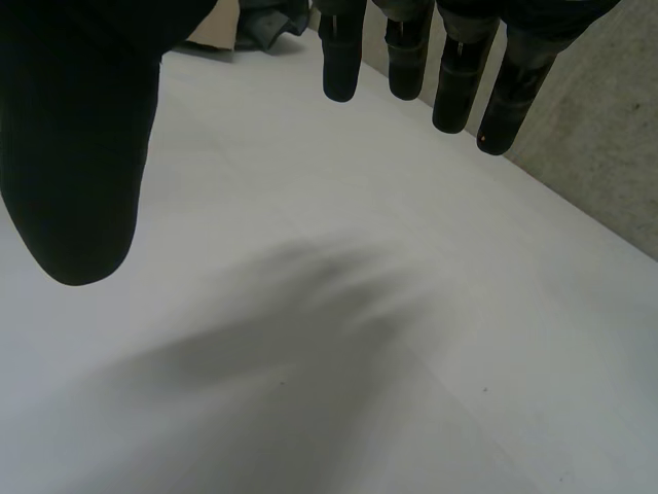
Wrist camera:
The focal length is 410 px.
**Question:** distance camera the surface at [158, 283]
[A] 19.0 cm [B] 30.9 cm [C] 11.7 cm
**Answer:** [A]

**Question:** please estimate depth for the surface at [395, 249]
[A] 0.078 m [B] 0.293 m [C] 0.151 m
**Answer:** [B]

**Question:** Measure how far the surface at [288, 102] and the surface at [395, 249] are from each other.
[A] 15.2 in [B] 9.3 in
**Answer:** [B]

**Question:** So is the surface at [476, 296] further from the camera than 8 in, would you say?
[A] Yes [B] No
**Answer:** [A]

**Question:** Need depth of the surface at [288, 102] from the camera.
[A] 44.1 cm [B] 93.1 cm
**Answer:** [A]

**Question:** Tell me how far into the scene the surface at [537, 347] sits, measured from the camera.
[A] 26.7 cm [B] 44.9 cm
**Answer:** [A]

